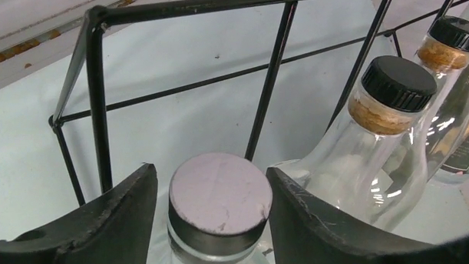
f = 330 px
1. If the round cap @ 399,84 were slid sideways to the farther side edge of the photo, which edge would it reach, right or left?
left
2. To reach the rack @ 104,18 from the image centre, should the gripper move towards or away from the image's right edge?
away from
